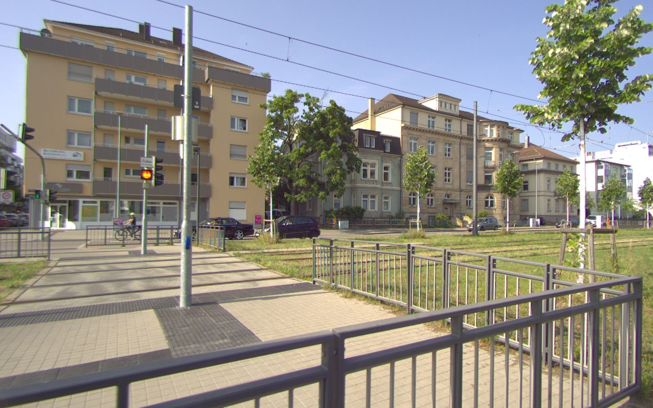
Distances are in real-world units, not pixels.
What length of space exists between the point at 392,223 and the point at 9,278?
126 ft

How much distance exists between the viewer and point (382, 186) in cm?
4692

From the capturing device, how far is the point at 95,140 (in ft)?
101

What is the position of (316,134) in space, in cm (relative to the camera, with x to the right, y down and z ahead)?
(-106, -696, 3652)

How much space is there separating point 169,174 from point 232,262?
2675 centimetres

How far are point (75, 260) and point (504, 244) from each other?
58.9 ft

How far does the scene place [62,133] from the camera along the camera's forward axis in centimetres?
2973

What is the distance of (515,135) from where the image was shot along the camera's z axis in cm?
6259

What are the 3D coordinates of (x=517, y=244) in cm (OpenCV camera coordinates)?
(978, 197, 1786)

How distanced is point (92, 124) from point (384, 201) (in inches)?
1318

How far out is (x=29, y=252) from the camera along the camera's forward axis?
1231cm

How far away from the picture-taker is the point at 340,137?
41.1 metres

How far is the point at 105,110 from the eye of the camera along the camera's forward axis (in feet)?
103

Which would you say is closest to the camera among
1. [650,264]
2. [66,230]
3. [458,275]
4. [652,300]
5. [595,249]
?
[652,300]

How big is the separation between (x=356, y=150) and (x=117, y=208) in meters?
26.2

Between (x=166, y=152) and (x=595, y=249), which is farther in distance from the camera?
(x=166, y=152)

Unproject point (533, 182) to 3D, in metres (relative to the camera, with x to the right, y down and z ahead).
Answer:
(40.11, -4.02, 67.69)

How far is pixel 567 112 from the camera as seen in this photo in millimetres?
5992

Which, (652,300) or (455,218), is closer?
(652,300)

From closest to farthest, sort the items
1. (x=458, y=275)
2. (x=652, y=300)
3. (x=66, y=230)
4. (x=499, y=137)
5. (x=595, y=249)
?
1. (x=652, y=300)
2. (x=458, y=275)
3. (x=595, y=249)
4. (x=66, y=230)
5. (x=499, y=137)

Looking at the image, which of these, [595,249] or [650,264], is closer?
[650,264]

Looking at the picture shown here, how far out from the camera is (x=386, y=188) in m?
47.5

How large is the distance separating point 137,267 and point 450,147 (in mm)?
51596
